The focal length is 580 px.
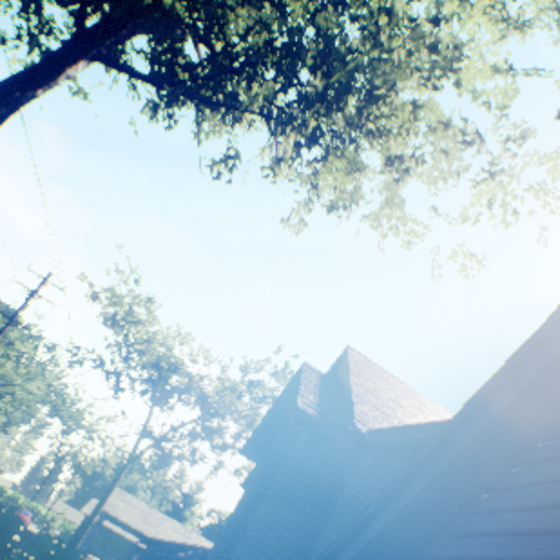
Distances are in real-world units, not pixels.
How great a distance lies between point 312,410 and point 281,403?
3.28 metres

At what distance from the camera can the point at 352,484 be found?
37.8 feet

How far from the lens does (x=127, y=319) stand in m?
37.3

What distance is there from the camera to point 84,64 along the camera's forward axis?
10784 mm

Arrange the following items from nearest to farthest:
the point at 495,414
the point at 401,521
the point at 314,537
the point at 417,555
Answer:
1. the point at 495,414
2. the point at 401,521
3. the point at 417,555
4. the point at 314,537

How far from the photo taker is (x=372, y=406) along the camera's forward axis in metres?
13.9

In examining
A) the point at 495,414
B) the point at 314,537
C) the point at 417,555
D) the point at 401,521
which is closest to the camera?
the point at 495,414

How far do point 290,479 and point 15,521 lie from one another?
5.88 meters

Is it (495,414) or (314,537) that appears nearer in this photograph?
(495,414)

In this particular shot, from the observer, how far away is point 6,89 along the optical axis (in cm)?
925

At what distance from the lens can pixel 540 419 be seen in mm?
4176

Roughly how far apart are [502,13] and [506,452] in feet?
37.2

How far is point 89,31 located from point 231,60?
521 cm

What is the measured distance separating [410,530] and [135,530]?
41.8 meters

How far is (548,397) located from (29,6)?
812 cm

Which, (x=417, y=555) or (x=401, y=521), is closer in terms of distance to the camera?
(x=401, y=521)

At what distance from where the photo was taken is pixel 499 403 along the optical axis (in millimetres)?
4080

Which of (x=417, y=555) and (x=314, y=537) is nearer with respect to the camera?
(x=417, y=555)

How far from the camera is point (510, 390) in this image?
406 cm

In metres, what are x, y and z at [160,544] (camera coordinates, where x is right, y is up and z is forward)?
(-8.95, -19.99, 40.80)

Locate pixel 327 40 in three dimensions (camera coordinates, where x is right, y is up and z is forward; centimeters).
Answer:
(63, 292, 814)

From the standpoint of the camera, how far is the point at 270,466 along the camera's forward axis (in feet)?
47.2

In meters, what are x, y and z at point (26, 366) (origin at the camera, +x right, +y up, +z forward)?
(-33.08, -12.08, 76.31)
